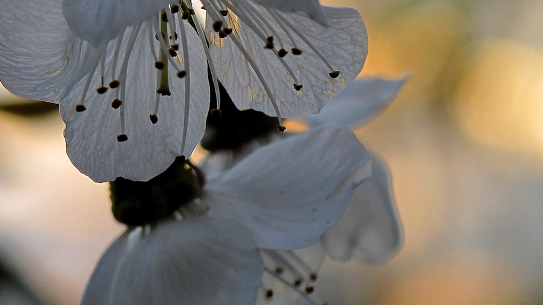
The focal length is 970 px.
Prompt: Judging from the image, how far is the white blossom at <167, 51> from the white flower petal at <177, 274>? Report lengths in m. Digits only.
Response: 0.02

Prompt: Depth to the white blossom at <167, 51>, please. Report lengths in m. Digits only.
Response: 0.07

